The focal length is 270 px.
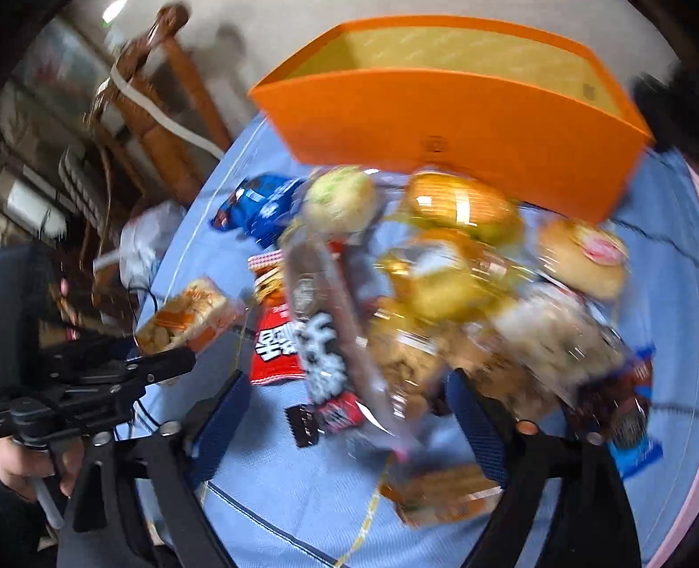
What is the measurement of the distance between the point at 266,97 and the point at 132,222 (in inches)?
28.62

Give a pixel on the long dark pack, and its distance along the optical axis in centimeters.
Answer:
(327, 315), 13.2 centimeters

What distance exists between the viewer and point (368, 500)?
151 millimetres

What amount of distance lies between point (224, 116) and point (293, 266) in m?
0.72

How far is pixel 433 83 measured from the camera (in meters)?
0.14

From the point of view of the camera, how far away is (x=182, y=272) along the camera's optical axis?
0.31 metres

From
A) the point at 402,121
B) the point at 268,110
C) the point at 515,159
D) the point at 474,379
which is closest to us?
the point at 474,379

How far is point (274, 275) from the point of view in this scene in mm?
216

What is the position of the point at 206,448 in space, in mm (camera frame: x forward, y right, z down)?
(69, -47, 53)

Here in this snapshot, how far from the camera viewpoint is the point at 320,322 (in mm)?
132

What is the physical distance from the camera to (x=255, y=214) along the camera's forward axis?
24.3cm

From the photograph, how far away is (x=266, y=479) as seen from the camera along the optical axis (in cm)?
17.9

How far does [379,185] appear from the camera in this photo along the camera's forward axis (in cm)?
25.4

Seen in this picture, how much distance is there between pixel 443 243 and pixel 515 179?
0.414 feet

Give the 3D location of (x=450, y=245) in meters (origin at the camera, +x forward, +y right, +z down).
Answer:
(0.123, 0.048, -0.019)

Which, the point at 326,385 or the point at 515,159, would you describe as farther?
the point at 515,159

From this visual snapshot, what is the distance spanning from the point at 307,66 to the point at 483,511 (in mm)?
445

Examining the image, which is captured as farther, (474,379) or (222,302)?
(222,302)
